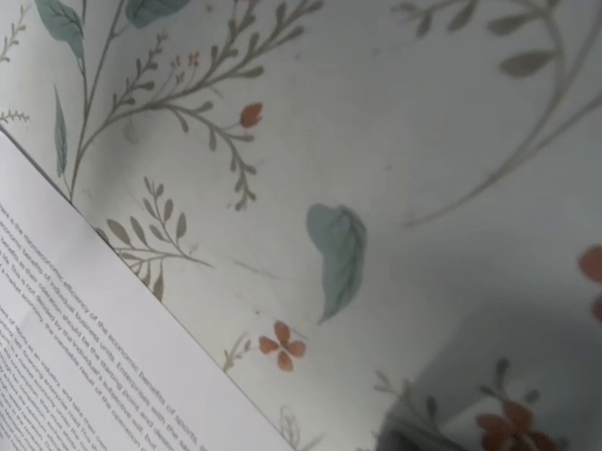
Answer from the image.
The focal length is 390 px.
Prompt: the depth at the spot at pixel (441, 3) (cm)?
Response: Around 8.3 cm.

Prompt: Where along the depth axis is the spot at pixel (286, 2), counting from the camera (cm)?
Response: The depth is 9.0 cm.

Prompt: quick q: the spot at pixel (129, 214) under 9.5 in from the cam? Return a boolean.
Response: true

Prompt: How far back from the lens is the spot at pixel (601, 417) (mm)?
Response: Close to 89 mm.

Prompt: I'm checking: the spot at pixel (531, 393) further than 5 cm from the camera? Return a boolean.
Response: true

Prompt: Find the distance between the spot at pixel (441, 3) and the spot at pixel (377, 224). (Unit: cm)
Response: Roughly 4.1 cm.

